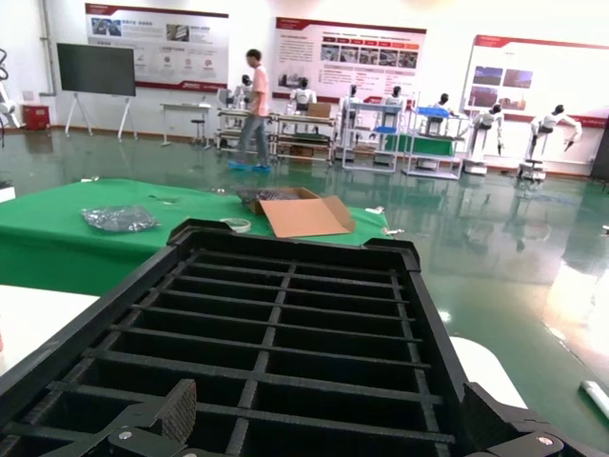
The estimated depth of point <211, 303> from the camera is 42.0 cm.
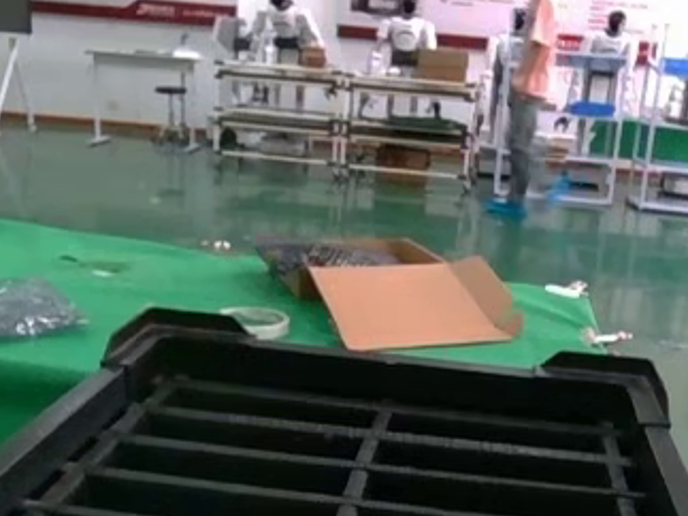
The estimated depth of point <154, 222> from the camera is 475.3 cm.
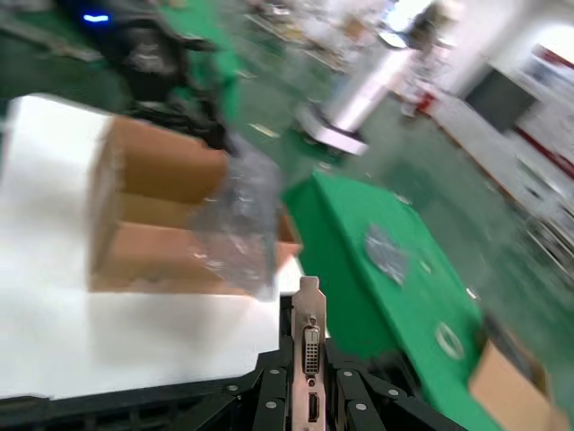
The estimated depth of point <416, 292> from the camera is 114.7 cm.
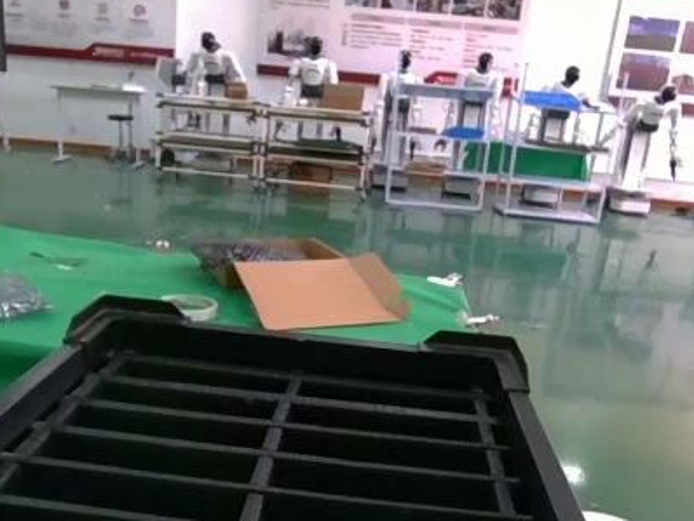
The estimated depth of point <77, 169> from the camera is 649.9 cm.
